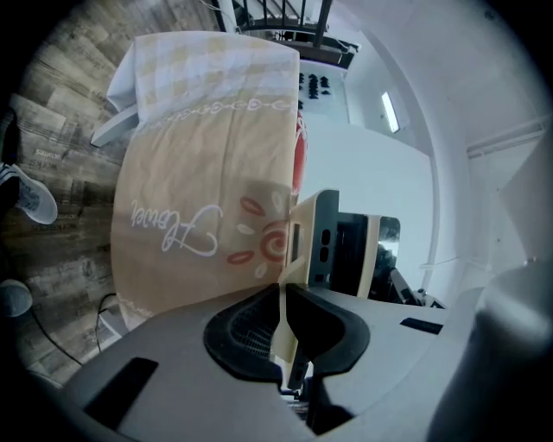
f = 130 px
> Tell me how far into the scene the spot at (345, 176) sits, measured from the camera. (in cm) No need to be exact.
Around 75 cm.
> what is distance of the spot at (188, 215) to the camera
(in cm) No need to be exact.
Around 14 cm.
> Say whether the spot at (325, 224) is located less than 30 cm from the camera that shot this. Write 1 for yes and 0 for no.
1
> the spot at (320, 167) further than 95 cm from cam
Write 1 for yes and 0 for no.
0
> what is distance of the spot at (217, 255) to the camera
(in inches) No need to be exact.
That's 5 in.
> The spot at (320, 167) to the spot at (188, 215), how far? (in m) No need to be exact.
Somewhere around 0.77 m.
